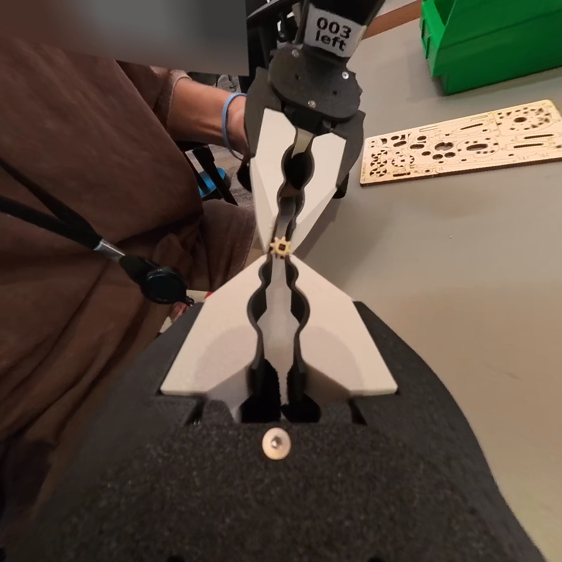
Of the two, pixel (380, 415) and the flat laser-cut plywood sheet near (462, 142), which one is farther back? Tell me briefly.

It's the flat laser-cut plywood sheet near (462, 142).

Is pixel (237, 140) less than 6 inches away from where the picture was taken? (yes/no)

no

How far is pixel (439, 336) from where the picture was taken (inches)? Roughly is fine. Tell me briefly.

About 6 inches from the camera.

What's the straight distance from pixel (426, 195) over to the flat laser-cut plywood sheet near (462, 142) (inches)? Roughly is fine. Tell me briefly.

roughly 3 inches

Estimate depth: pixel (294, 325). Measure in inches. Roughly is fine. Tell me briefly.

Depth: 7 inches.

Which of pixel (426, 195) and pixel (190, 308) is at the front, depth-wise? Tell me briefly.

That would be pixel (190, 308).

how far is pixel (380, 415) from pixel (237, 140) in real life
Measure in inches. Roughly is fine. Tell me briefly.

Best guess: 11 inches.

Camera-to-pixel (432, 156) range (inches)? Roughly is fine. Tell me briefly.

Estimated at 9 inches.

